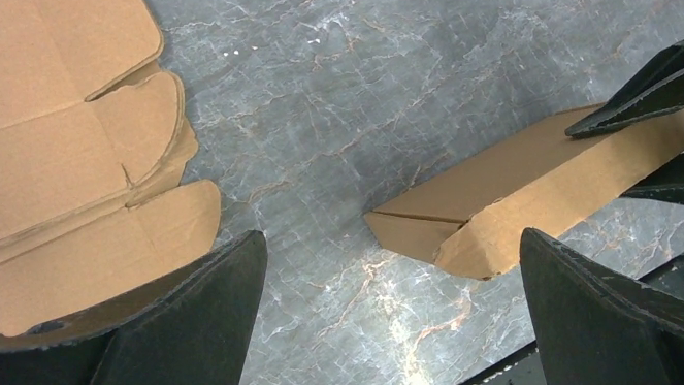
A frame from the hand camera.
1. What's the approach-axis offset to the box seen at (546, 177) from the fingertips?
6.8 cm
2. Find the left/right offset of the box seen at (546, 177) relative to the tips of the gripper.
Right by 7.9 cm
